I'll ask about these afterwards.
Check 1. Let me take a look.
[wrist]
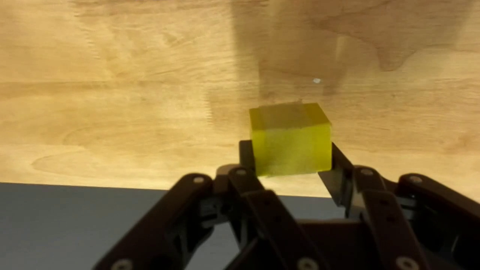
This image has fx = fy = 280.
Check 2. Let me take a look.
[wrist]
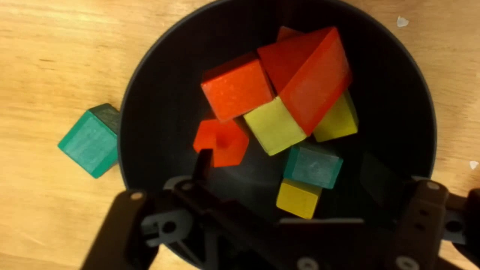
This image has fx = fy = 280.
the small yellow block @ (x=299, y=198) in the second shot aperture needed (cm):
2.7
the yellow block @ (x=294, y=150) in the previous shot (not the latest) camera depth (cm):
14.4
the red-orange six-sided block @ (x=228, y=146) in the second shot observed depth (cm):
18.8
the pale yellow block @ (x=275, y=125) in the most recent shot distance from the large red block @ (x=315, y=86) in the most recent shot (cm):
3.4
